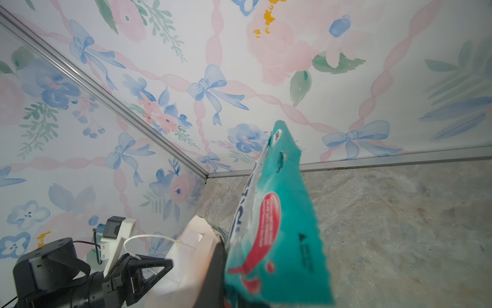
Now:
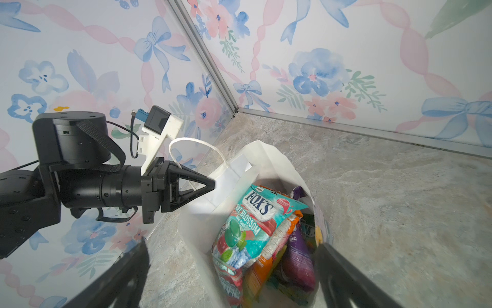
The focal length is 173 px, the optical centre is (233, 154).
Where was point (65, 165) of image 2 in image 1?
[39, 293]
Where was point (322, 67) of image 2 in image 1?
[249, 134]
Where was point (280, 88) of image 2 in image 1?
[230, 152]
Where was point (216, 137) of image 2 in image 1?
[195, 206]
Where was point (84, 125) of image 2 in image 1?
[53, 255]
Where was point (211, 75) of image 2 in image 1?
[177, 157]
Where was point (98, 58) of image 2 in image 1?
[75, 181]
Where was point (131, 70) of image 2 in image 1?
[104, 180]
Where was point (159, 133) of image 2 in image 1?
[115, 238]
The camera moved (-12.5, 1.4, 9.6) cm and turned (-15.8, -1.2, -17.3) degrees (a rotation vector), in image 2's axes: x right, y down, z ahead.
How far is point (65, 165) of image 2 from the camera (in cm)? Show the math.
Same point in image 1: (39, 293)
Lens distortion: small, but non-square pixels can throw off triangulation
Estimated depth ≈ 21.2 cm
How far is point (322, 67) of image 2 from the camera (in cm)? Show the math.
Same point in image 1: (249, 134)
Lens distortion: small, but non-square pixels can throw off triangulation
Estimated depth ≈ 44.4 cm
